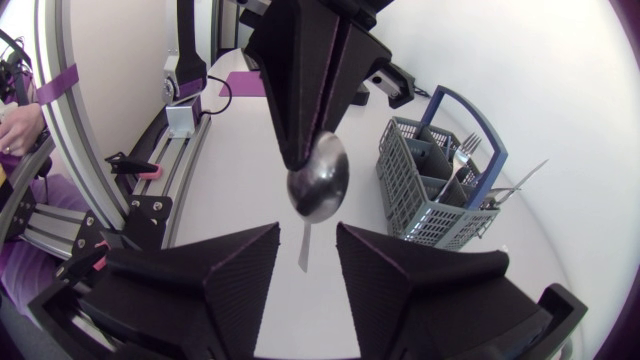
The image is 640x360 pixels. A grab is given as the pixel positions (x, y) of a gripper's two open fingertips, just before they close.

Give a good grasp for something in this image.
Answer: [[289, 261], [313, 261]]

